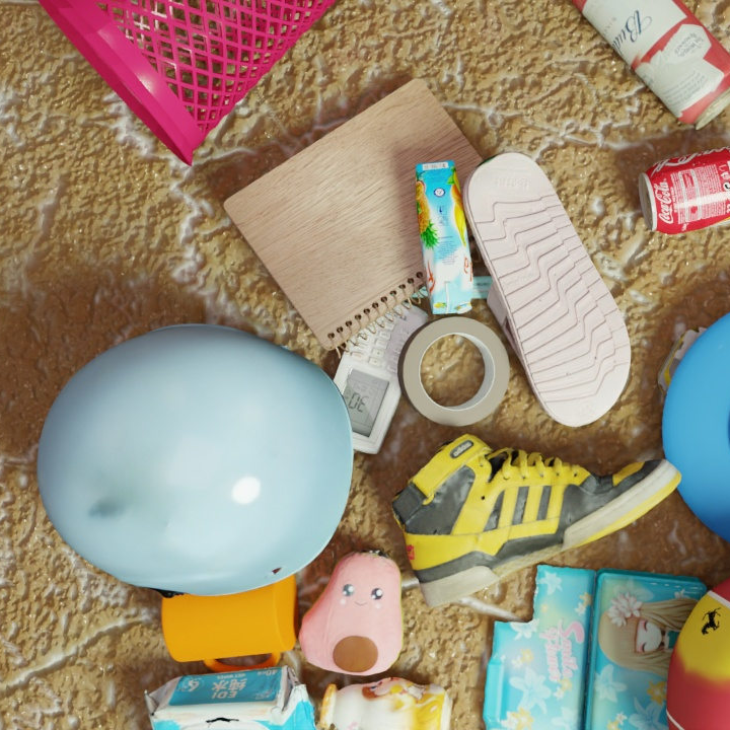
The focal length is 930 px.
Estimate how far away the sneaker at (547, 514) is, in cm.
77.9
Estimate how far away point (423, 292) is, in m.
0.826
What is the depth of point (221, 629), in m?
0.765
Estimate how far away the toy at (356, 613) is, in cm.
80.2
